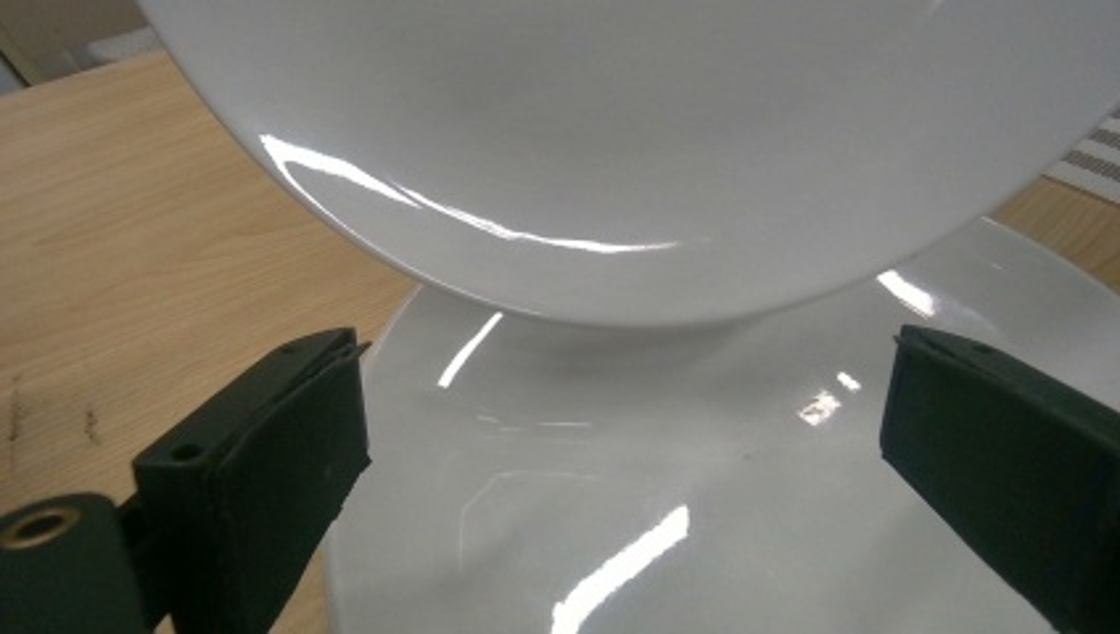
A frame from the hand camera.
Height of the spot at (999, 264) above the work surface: 2 cm.
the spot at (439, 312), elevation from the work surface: 2 cm.
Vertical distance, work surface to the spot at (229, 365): 0 cm.
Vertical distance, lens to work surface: 14 cm.
